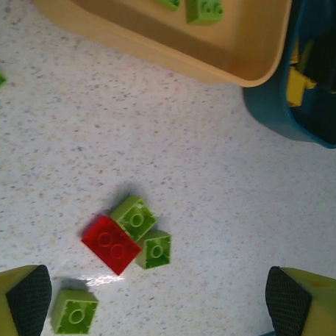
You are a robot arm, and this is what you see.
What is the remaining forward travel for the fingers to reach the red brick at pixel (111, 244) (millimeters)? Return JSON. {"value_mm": 137}
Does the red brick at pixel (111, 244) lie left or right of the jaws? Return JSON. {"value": "left"}
